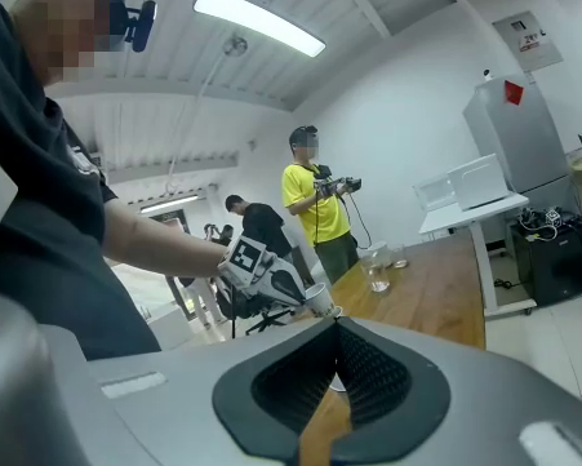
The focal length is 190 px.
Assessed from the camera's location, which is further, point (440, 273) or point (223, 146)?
point (223, 146)

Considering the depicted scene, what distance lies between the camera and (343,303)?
64.9cm

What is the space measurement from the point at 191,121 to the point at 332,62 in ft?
6.556

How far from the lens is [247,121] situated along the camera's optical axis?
295.9cm

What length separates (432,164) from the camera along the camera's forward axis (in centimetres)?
157.9

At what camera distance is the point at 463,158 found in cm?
133.1

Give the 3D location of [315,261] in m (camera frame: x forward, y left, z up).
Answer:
(3.236, -0.399, -0.477)

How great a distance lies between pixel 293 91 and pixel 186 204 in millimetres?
3874

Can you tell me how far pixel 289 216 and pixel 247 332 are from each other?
189.8 centimetres

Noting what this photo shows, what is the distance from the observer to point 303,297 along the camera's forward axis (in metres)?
0.432

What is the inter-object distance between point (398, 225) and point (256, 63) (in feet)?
8.250

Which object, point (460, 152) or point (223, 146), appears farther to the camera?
point (223, 146)

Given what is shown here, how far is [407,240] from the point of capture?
2033 millimetres

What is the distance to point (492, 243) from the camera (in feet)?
4.305

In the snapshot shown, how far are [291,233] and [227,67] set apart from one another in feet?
8.451

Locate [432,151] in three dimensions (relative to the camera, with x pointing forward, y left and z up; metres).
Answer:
(1.540, -1.414, 0.836)

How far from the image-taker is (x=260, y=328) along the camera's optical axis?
2.329 m

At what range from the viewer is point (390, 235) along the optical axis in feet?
7.132

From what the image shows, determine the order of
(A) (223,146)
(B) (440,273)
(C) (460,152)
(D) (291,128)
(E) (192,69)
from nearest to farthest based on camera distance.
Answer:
(B) (440,273) < (C) (460,152) < (E) (192,69) < (D) (291,128) < (A) (223,146)

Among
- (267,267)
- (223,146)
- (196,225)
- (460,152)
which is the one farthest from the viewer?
(196,225)

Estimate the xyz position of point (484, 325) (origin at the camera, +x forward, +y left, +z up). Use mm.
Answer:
(235, -348, -188)

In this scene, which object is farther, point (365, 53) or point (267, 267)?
point (365, 53)

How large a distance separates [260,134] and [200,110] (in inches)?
50.35
